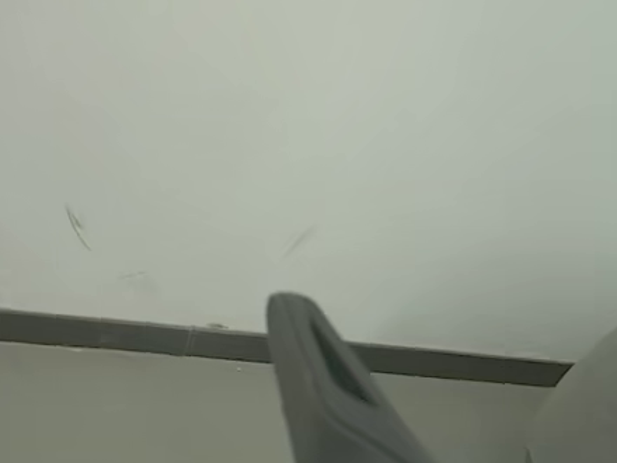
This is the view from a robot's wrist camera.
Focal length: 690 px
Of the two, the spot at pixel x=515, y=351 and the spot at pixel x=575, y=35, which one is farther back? The spot at pixel x=515, y=351
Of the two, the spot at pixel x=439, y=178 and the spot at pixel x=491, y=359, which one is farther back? The spot at pixel x=491, y=359
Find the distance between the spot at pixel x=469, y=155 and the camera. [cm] 83.8 centimetres
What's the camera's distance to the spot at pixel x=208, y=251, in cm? 81.8 centimetres
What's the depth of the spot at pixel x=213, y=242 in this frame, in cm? 81.4 centimetres
